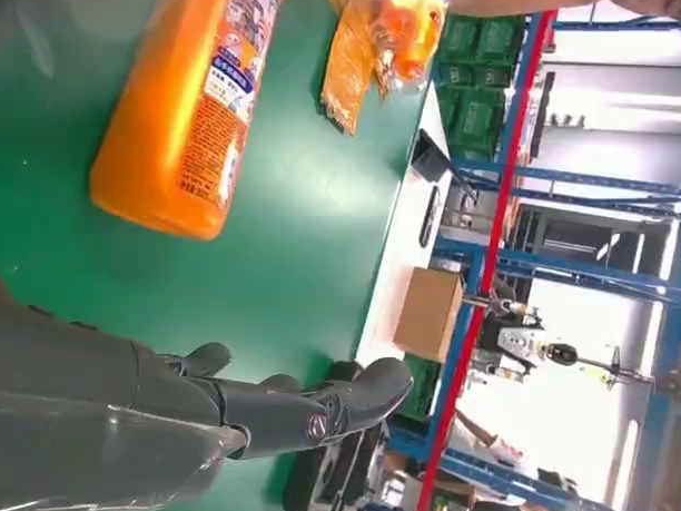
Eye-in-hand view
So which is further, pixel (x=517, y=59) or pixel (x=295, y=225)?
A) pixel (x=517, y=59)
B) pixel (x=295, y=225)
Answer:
A)
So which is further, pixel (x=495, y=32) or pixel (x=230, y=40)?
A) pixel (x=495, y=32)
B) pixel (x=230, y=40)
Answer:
A)
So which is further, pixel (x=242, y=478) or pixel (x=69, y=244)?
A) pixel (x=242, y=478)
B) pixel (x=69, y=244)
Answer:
A)
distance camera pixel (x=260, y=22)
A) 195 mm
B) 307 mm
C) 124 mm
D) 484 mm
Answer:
B)
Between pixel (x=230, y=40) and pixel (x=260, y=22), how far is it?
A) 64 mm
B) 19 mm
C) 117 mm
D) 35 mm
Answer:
D)
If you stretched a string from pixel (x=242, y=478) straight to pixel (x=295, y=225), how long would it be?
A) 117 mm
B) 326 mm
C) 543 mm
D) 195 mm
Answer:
B)
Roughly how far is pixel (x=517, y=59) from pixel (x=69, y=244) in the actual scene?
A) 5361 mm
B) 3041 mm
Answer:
B)
